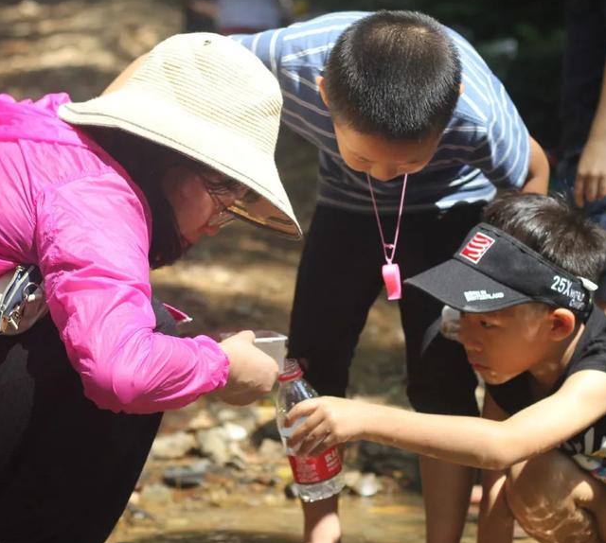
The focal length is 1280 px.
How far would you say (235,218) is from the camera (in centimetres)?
314

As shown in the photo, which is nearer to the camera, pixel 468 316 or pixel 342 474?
pixel 468 316

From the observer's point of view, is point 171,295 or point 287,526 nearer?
point 287,526

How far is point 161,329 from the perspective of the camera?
9.19ft

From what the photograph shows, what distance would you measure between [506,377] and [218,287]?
11.4 ft

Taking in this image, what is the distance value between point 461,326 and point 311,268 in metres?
0.58

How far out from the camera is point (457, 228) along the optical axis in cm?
361

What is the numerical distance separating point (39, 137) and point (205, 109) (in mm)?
360

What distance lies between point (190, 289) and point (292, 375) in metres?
3.25

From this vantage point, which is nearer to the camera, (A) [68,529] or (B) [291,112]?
(A) [68,529]

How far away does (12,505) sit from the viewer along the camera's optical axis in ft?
9.06

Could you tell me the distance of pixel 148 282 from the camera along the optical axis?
2593 millimetres

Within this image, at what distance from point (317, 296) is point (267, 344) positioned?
0.79m

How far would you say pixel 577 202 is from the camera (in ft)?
12.8

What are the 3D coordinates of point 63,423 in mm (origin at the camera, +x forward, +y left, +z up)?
(2777, 520, -330)

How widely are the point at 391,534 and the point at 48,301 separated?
181 cm

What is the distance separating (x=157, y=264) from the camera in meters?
2.94

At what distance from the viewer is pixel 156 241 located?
2.84 metres

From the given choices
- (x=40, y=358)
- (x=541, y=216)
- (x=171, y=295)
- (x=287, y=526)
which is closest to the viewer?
(x=40, y=358)

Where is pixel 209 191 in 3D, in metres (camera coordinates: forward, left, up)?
(2.82, 0.21, 0.18)

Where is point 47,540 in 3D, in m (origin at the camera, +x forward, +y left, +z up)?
(2.78, 0.56, -0.59)

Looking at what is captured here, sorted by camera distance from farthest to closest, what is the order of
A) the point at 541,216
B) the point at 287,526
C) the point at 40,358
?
1. the point at 287,526
2. the point at 541,216
3. the point at 40,358

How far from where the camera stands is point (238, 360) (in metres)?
2.74
